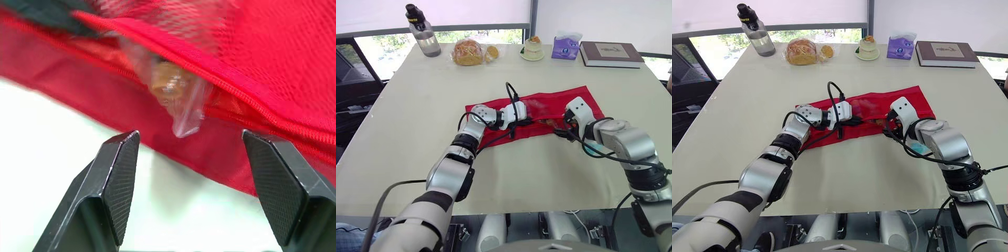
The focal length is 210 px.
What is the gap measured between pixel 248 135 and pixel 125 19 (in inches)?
3.36

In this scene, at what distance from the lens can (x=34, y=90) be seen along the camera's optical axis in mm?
137

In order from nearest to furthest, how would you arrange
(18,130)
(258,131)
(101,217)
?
(101,217) < (258,131) < (18,130)

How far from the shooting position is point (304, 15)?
0.122 meters

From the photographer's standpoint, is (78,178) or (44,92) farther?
(44,92)

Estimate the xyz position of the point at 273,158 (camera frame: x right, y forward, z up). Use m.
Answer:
(0.037, 0.072, -0.011)

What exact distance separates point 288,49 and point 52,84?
153 millimetres

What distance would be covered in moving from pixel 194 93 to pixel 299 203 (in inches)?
2.54

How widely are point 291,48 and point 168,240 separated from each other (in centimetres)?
12.9

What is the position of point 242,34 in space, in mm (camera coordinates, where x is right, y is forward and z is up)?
(44, 123, 55)

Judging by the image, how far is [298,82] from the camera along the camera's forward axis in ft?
0.385

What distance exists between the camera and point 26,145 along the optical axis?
0.405 ft

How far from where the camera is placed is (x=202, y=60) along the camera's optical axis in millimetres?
96

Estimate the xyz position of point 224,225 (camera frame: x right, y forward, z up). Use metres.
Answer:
(0.030, 0.110, -0.054)

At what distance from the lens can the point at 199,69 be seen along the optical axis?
0.093m

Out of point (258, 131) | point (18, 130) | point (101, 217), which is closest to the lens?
point (101, 217)

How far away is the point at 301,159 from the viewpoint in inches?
2.63

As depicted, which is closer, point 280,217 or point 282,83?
point 280,217

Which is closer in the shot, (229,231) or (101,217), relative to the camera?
(101,217)

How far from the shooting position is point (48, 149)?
123 millimetres

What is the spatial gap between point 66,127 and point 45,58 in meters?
0.052

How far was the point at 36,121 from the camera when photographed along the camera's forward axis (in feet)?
0.422

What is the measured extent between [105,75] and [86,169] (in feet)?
0.269
